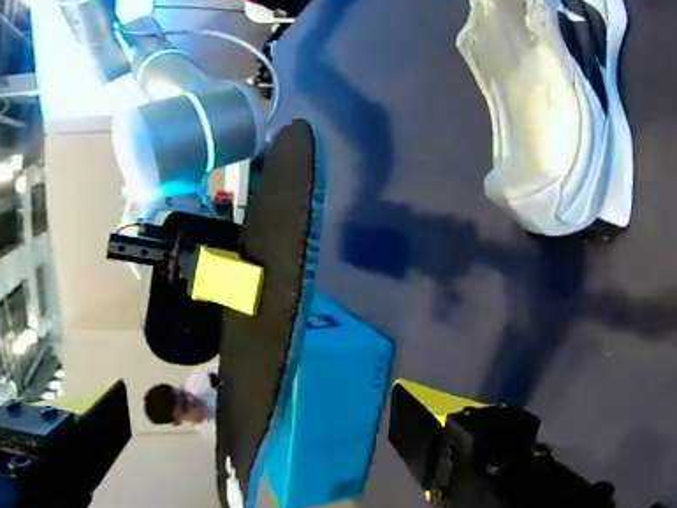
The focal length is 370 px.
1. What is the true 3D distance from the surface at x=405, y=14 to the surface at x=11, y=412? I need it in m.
From the surface at x=405, y=14 to the surface at x=11, y=412 it is 0.553 metres.
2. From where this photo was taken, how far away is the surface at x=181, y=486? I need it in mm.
Relative to the camera, the surface at x=181, y=486 sits at a depth of 1693 millimetres.
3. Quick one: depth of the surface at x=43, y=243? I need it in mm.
In camera coordinates, the surface at x=43, y=243 has a depth of 5106 millimetres.
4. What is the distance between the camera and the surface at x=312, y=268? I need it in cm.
The surface at x=312, y=268 sits 12.2 centimetres from the camera.
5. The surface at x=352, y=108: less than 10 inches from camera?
no
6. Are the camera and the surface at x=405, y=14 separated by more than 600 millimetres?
no
